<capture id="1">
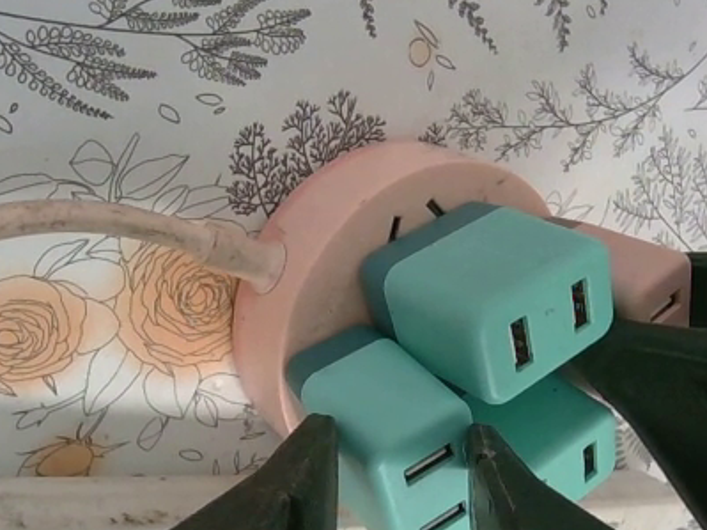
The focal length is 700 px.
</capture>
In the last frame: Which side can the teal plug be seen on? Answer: right
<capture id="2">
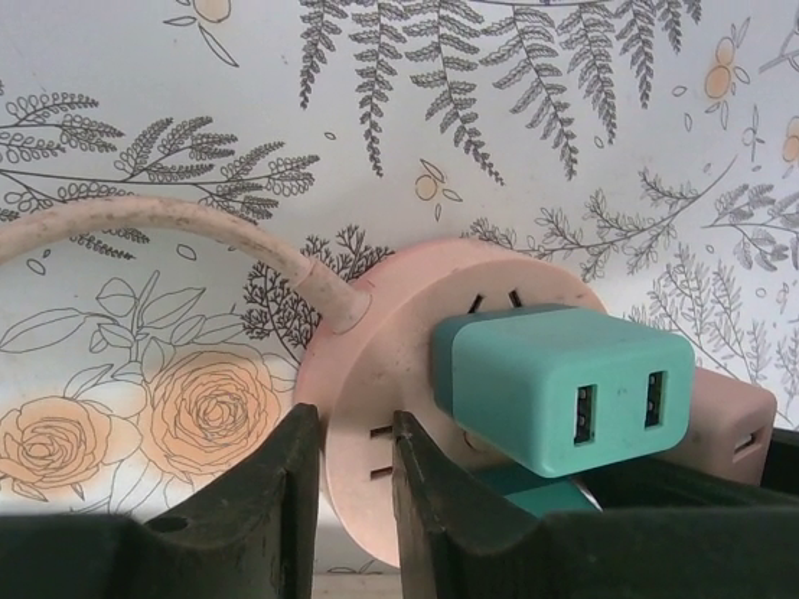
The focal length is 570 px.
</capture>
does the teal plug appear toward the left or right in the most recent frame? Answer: right
